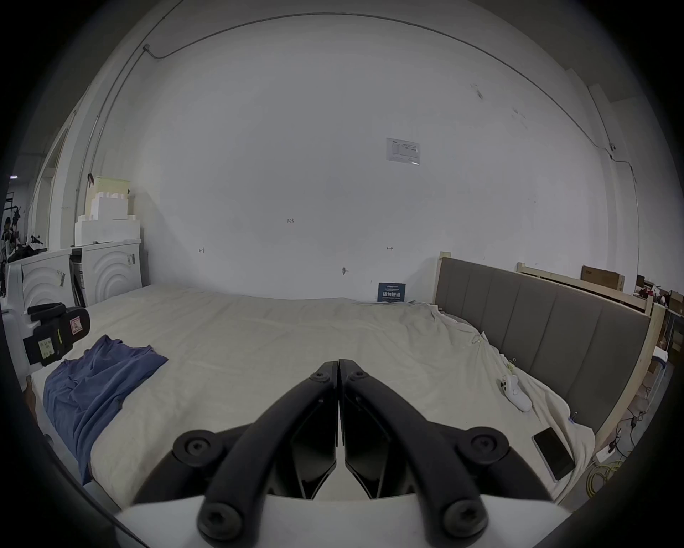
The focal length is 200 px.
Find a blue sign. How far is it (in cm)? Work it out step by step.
Location: (388, 292)
Endpoints: (378, 292), (405, 293)
Apparent size = √((405 - 378)² + (293 - 292)²) = 27 px
Actual size ≈ 17.5 cm
Depth = focal length · actual size / apparent size = 200 · 17.5 / 27 = 129.6 cm
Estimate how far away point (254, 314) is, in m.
0.859
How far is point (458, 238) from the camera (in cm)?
119.5
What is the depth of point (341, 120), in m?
1.039
